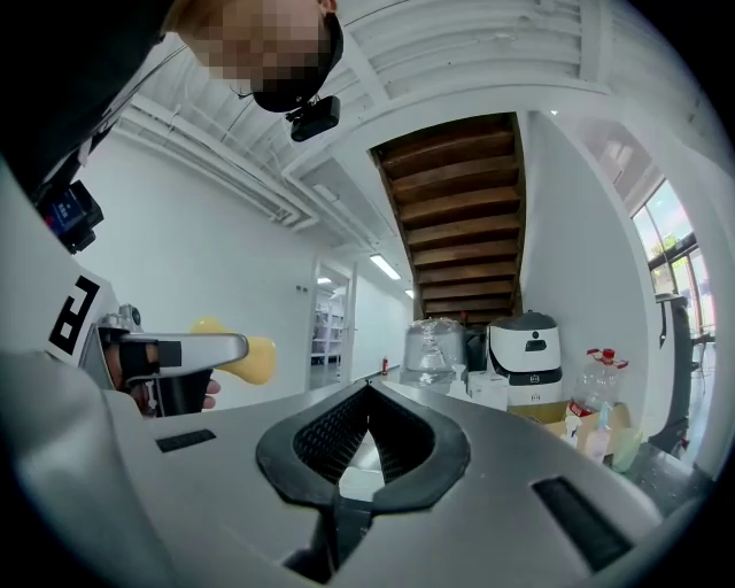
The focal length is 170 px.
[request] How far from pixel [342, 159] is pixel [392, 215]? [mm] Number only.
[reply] 905
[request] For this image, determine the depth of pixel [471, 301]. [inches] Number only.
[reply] 82.8
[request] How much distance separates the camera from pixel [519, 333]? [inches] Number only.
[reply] 37.9
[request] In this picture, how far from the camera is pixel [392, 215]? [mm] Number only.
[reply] 1969
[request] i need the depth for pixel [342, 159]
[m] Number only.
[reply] 1.239
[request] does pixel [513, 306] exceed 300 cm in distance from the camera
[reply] No.
